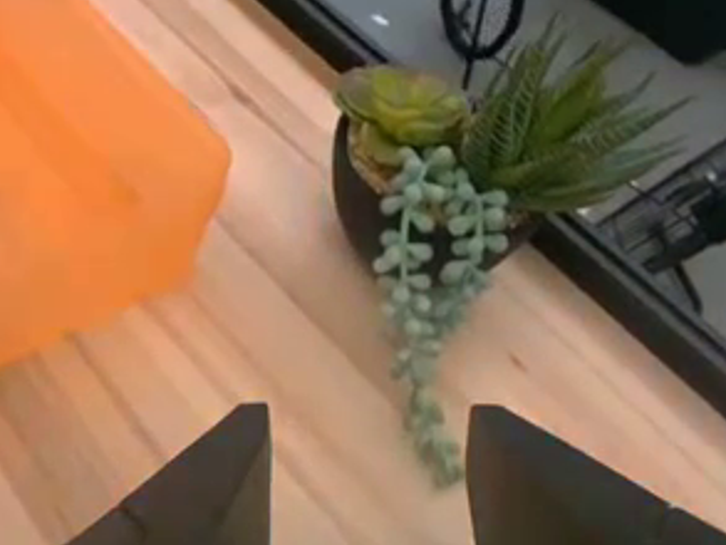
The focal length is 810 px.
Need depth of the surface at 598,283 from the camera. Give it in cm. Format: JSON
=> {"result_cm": 41.1}
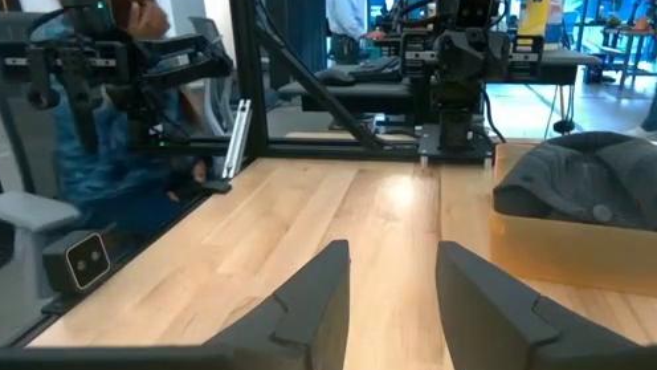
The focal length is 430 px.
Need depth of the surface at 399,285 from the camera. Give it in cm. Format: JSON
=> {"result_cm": 41.1}
